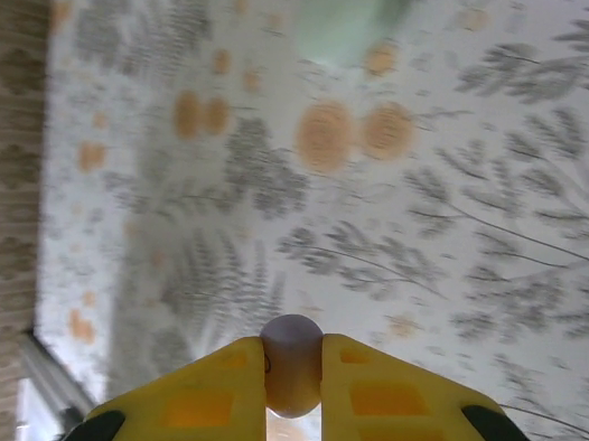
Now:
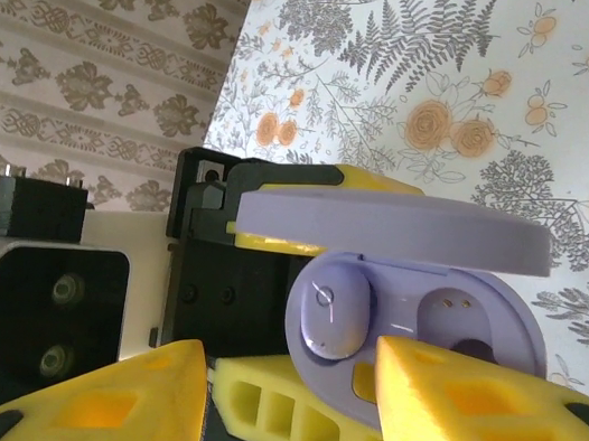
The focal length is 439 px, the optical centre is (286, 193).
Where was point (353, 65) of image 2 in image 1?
[128, 75]
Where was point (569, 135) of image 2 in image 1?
[269, 92]
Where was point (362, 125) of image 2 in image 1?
[144, 130]
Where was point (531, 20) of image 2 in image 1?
out of view
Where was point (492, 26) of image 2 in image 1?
[207, 11]
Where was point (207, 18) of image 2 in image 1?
[18, 62]
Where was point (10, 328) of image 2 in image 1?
moved
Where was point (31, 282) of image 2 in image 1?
moved
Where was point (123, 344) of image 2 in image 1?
out of view
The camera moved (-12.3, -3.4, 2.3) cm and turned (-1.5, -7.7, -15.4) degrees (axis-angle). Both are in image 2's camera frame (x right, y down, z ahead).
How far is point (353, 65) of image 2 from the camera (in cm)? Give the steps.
Match in image 1: (128, 75)
Lens distortion: small
Corrected for the turn = (128, 75) rotated by (1.5, 7.7, 15.4) degrees = (227, 38)
Shift in x = 227 - 353 = -126 px
Pixels from centre = 227 - 286 = -59 px
Depth = (focal length * move right - pixels from centre * move ahead) / shift = (439 * (-12.3) - (-59) * 2.3) / (-126) = (-5399.7 - (-135.7)) / (-126) = -5264 / (-126) = 41.8 cm
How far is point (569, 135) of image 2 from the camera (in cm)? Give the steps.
Match in image 1: (269, 92)
Lens distortion: small
Corrected for the turn = (269, 92) rotated by (1.5, 7.7, 15.4) degrees = (357, 86)
Shift in x = 357 - 569 = -212 px
Pixels from centre = 357 - 286 = 71 px
Depth = (focal length * move right - pixels from centre * move ahead) / shift = (439 * (-12.3) - 71 * 2.3) / (-212) = (-5399.7 - 163.3) / (-212) = -5563 / (-212) = 26.2 cm
